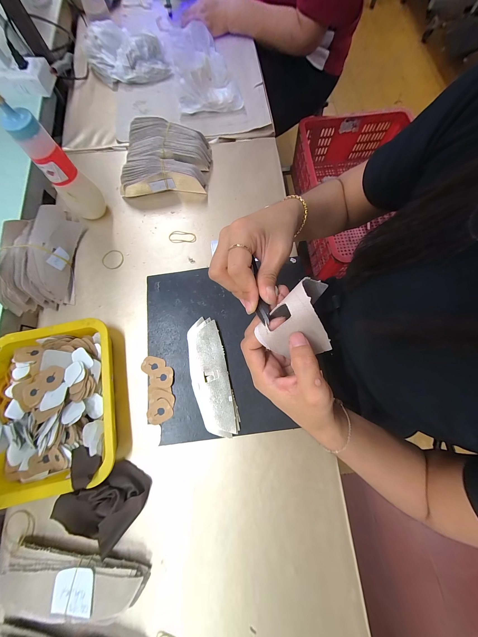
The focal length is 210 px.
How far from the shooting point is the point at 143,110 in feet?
1.776

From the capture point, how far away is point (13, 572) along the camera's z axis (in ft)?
0.941

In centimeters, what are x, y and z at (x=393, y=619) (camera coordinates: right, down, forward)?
(62.6, 122.2, 85.4)

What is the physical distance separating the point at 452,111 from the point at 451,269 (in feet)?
0.437

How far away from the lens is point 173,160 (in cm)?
44.5

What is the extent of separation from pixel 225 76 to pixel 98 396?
799mm

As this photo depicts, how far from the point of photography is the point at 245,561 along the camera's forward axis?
1.030 ft

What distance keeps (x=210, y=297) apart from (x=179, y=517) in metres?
0.359

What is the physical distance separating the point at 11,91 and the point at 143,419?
0.828 m

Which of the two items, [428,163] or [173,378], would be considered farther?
[173,378]

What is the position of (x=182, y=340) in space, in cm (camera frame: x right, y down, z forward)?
(-10.1, 3.9, 37.7)

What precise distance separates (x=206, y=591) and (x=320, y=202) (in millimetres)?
573

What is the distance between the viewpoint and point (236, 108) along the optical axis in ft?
1.747

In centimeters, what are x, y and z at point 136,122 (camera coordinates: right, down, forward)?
(-22.8, -43.5, 46.8)

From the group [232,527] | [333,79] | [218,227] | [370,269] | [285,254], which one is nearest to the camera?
[285,254]

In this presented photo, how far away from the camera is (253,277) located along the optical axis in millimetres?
184

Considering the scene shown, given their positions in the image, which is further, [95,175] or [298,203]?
[95,175]

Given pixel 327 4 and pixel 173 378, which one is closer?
pixel 173 378

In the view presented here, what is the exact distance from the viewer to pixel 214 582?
30.7 centimetres

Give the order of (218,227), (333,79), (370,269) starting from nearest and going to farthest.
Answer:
(370,269) < (218,227) < (333,79)

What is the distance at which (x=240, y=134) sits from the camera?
52.6 cm

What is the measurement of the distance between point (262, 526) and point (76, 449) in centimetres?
30.7

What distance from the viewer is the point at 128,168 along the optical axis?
44.5cm
